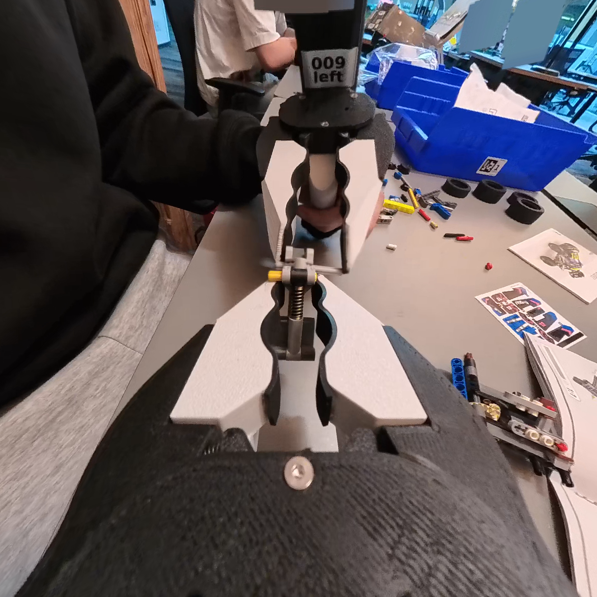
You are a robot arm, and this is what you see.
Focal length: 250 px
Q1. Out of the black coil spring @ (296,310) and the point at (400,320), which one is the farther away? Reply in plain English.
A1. Of the black coil spring @ (296,310) and the point at (400,320), the one with the larger depth is the point at (400,320).

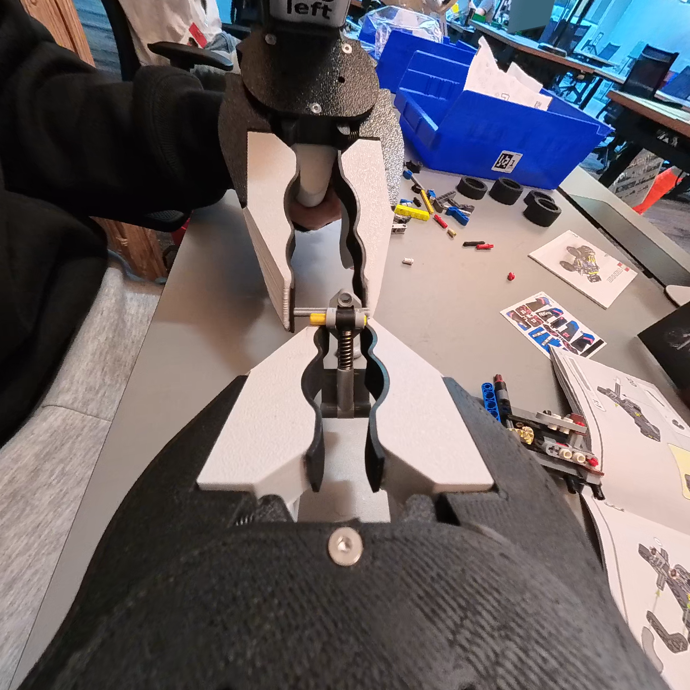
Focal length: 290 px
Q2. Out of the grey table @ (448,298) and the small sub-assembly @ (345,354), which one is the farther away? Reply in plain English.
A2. Of the grey table @ (448,298) and the small sub-assembly @ (345,354), the one with the larger depth is the grey table.

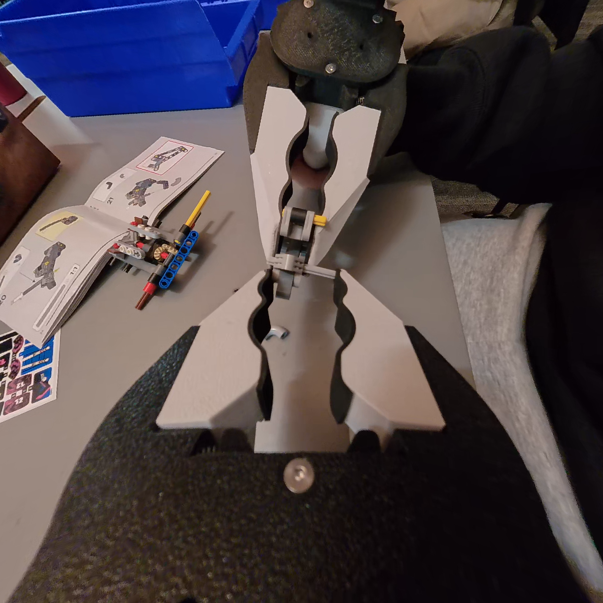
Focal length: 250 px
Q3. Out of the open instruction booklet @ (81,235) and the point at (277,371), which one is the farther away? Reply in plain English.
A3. Of the open instruction booklet @ (81,235) and the point at (277,371), the one with the larger depth is the open instruction booklet @ (81,235).

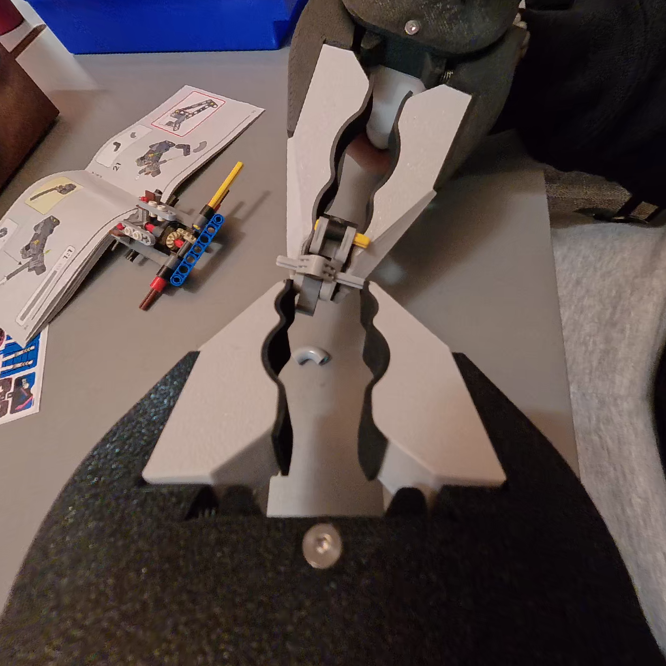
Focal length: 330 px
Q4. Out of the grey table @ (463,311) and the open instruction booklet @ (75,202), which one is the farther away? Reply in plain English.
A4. Of the grey table @ (463,311) and the open instruction booklet @ (75,202), the one with the larger depth is the open instruction booklet.

